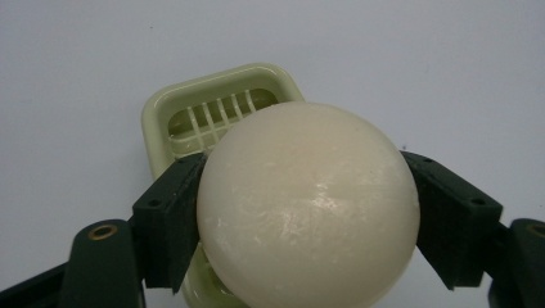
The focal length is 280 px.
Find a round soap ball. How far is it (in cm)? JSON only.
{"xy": [309, 213], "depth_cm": 6.8}
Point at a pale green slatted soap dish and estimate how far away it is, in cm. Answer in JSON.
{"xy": [192, 112], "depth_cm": 16.1}
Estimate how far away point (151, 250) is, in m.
0.067
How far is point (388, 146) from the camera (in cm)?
8.0
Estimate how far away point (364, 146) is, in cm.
7.7
